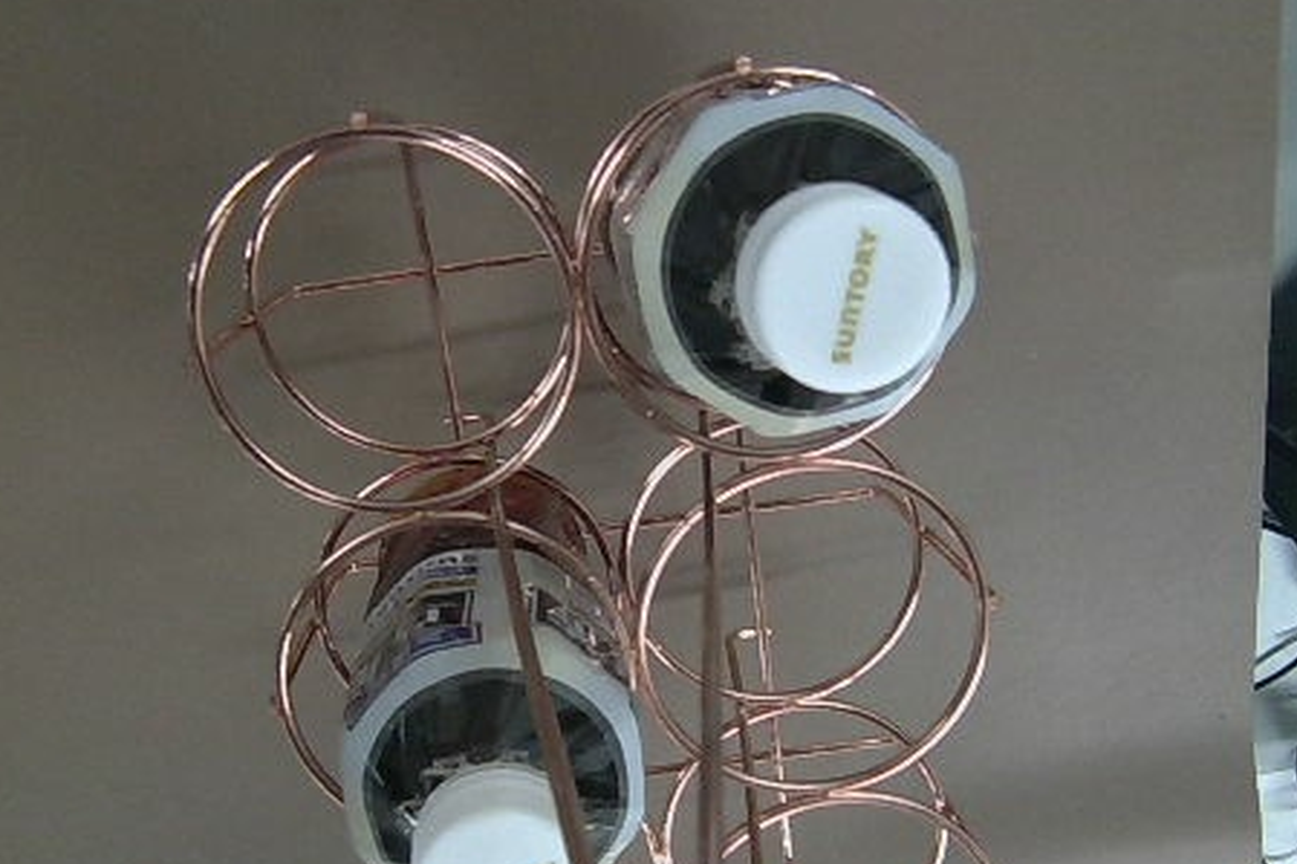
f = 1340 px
Q1. How wide must the gripper open to fit around the white cap at <842, 273>? Tell me briefly.
A1. To grasp the white cap at <842, 273>, the gripper must open about 3.8 cm.

Q2. How far back from the lens is the white cap at <842, 273>? Tell me briefly.
A2. Looking through the camera, the white cap at <842, 273> is about 22.9 cm away.

